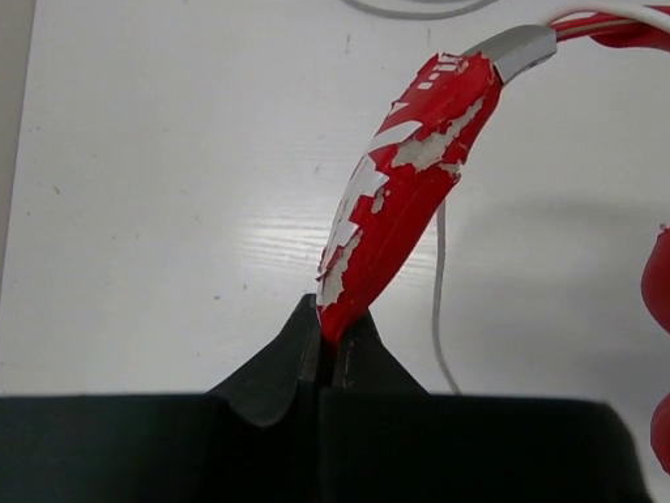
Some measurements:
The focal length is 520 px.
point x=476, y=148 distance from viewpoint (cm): 38
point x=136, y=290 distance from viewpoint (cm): 44
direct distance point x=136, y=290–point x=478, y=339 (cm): 28
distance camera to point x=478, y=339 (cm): 37
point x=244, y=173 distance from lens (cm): 42
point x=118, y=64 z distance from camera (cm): 46
